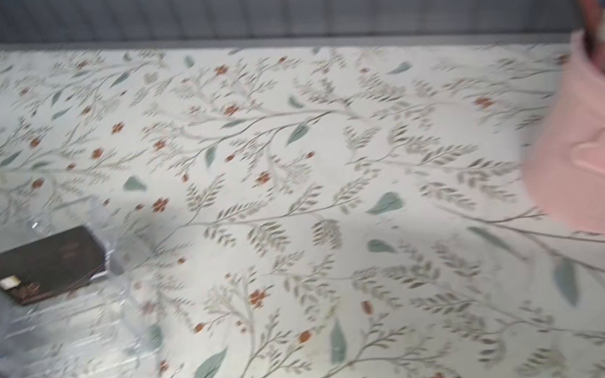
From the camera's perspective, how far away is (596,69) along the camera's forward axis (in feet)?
0.734

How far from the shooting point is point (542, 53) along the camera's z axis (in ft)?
1.315

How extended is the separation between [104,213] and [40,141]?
0.175 metres

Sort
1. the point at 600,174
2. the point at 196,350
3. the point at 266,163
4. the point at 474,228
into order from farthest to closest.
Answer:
the point at 266,163
the point at 474,228
the point at 196,350
the point at 600,174

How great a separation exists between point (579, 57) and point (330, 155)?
19.4cm

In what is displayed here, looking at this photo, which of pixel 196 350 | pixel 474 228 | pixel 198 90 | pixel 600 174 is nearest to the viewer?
pixel 600 174

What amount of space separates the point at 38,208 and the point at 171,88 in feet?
0.666

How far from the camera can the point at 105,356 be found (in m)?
0.285

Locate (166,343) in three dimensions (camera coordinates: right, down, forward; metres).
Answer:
(-0.109, 0.114, 0.284)

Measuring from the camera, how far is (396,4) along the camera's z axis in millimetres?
455

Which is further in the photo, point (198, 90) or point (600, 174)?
point (198, 90)

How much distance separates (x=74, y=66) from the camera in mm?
535

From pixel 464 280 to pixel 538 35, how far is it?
300 mm

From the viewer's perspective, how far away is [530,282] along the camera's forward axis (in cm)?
27.7

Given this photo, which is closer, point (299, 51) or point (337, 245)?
point (337, 245)

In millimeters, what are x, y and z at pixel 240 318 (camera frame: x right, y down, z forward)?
(-50, 95, 288)

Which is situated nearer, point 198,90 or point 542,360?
point 542,360

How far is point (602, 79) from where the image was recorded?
0.220 metres

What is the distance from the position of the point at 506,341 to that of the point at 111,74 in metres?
0.535

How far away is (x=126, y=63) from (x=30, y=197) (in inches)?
8.73

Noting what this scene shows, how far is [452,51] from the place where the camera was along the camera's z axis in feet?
1.387

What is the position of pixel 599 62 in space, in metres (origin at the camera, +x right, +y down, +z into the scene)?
(0.154, -0.062, 0.211)

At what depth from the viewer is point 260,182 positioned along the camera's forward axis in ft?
1.182
